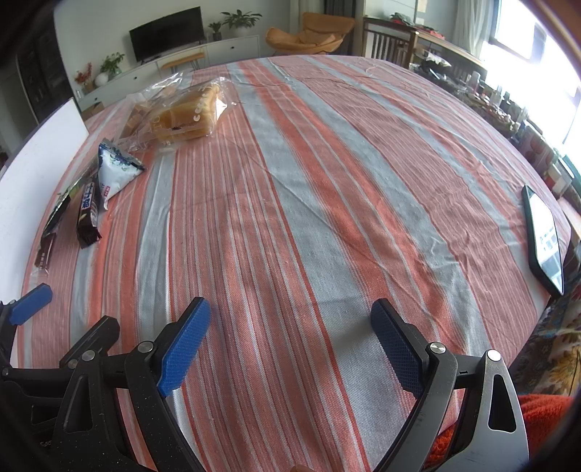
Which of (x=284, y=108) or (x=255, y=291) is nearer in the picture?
(x=255, y=291)

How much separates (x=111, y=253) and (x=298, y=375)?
158mm

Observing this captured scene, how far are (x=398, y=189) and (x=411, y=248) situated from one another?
0.056 m

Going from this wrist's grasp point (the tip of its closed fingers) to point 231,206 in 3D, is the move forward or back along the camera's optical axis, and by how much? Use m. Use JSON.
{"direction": "forward", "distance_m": 0.024}

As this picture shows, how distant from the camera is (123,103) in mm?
351

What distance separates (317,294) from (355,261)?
3.1 cm

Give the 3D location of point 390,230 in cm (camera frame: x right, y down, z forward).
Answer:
(7.0, -0.7, 14.0)

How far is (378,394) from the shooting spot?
0.087 meters

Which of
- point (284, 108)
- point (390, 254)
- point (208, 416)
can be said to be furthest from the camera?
point (284, 108)

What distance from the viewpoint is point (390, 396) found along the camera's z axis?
0.086m

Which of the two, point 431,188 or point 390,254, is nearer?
point 390,254

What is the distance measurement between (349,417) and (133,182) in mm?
253

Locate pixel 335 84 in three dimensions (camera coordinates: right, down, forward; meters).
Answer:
(0.080, -0.258, 0.299)

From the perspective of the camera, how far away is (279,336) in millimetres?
107

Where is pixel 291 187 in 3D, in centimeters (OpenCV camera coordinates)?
(0.3, -3.9, 16.3)

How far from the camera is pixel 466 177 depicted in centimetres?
17.4

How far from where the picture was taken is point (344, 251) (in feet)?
0.436

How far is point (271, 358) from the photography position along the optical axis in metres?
0.101

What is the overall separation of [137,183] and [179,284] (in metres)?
0.125

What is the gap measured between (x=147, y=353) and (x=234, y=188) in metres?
0.129

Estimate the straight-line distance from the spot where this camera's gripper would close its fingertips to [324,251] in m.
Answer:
0.037

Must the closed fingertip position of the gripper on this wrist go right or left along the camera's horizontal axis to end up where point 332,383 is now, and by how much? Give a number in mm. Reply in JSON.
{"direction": "right", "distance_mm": 21}

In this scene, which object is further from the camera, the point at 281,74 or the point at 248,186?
the point at 281,74

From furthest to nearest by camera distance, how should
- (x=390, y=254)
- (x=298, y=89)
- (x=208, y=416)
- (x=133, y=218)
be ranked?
(x=298, y=89) → (x=133, y=218) → (x=390, y=254) → (x=208, y=416)

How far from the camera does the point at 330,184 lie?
6.47 inches

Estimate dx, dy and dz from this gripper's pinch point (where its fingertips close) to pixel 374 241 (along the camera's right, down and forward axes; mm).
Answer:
(55, -35, 7)

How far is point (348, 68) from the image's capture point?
374mm
